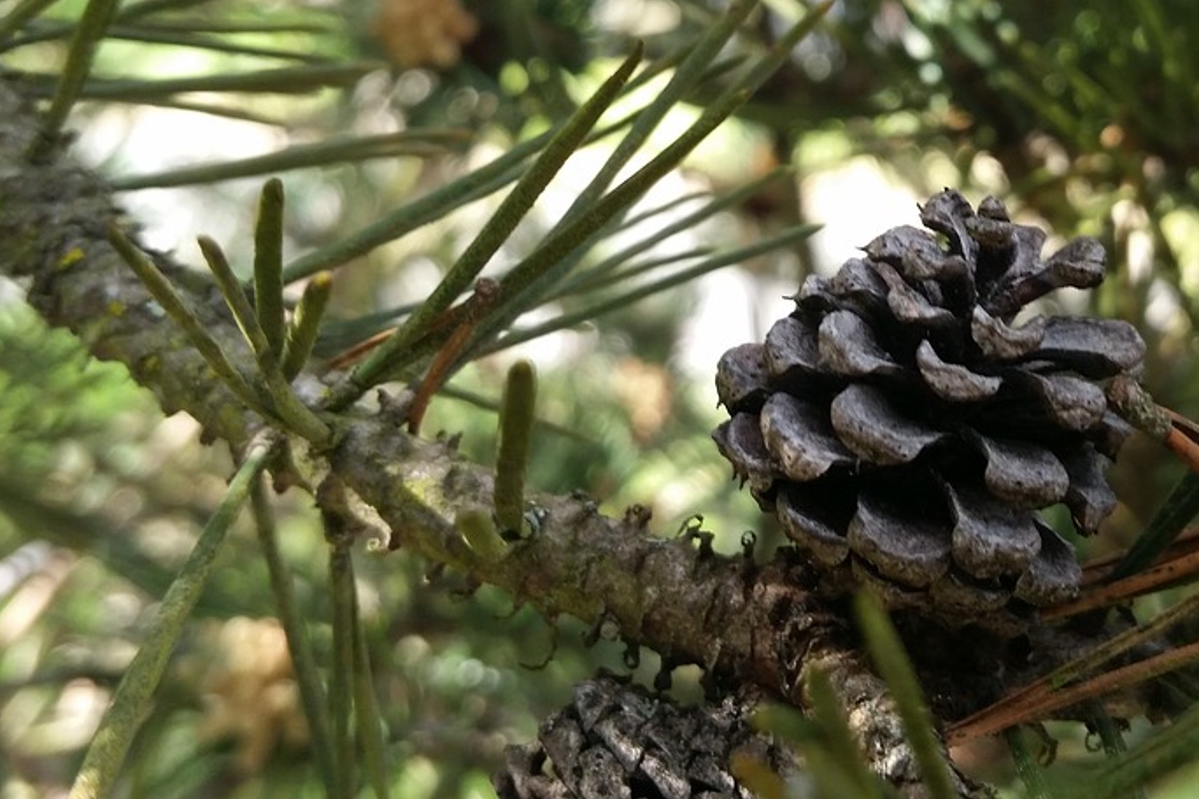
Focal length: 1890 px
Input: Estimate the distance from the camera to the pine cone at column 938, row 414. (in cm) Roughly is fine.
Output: approximately 19 cm
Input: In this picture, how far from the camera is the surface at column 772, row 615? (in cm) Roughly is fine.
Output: approximately 18 cm
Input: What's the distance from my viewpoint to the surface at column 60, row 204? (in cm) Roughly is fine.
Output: approximately 21 cm
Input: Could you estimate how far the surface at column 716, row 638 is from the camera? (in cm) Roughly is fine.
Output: approximately 19 cm
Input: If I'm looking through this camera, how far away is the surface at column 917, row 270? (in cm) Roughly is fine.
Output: approximately 19 cm
